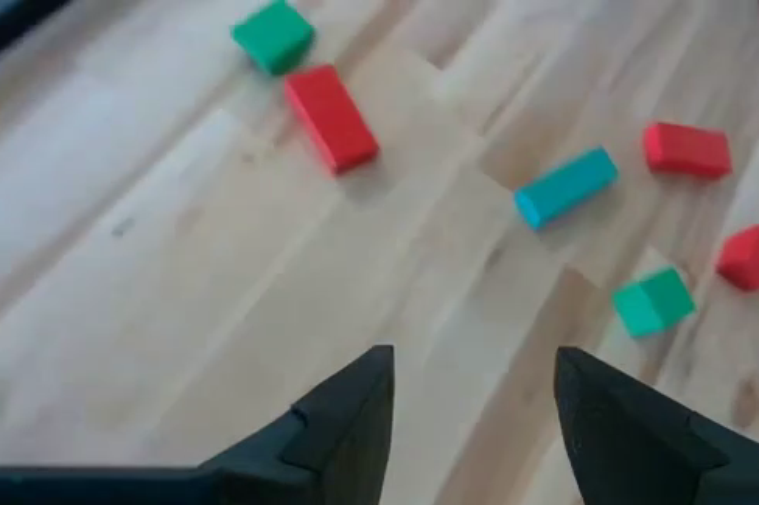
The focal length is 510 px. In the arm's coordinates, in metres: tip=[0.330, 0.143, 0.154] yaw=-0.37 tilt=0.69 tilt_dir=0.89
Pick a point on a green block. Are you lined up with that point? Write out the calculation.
Green block: at (654, 303)
Spot straight below the gripper: (378, 414)
Offset right in the image ~ 0.157 m
Offset up in the image ~ 0.063 m
Image right, in the arm's axes = (cos(yaw), sin(yaw)) = (cos(-0.37), sin(-0.37)) = (0.932, -0.362)
Image up, in the arm's axes = (-sin(yaw), cos(yaw)) = (0.362, 0.932)
Move = offset right * image right + offset up * image up = 0.157 * (0.932, -0.362) + 0.063 * (0.362, 0.932) = (0.169, 0.002) m
Target = tip + move = (0.330, 0.143) + (0.169, 0.002) = (0.499, 0.145) m
Distance to move = sqrt(0.169**2 + 0.002**2) = 0.169 m
Lined up (within 0.02 m)? 0.169 >= 0.02, so no
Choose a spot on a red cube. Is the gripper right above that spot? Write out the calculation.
Red cube: at (756, 250)
Spot straight below the gripper: (378, 414)
Offset right in the image ~ 0.241 m
Offset up in the image ~ 0.104 m
Image right, in the arm's axes = (cos(yaw), sin(yaw)) = (cos(-0.37), sin(-0.37)) = (0.932, -0.362)
Image up, in the arm's axes = (-sin(yaw), cos(yaw)) = (0.362, 0.932)
Move = offset right * image right + offset up * image up = 0.241 * (0.932, -0.362) + 0.104 * (0.362, 0.932) = (0.262, 0.010) m
Target = tip + move = (0.330, 0.143) + (0.262, 0.010) = (0.592, 0.153) m
Distance to move = sqrt(0.262**2 + 0.010**2) = 0.262 m
Lined up (within 0.02 m)? 0.262 >= 0.02, so no
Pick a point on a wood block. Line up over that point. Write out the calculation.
Wood block: at (318, 94)
Spot straight below the gripper: (378, 414)
Offset right in the image ~ -0.044 m
Offset up in the image ~ 0.177 m
Image right, in the arm's axes = (cos(yaw), sin(yaw)) = (cos(-0.37), sin(-0.37)) = (0.932, -0.362)
Image up, in the arm's axes = (-sin(yaw), cos(yaw)) = (0.362, 0.932)
Move = offset right * image right + offset up * image up = -0.044 * (0.932, -0.362) + 0.177 * (0.362, 0.932) = (0.023, 0.181) m
Target = tip + move = (0.330, 0.143) + (0.023, 0.181) = (0.353, 0.324) m
Distance to move = sqrt(0.023**2 + 0.181**2) = 0.182 m
Lined up before moving (within 0.02 m)? 0.182 >= 0.02, so no
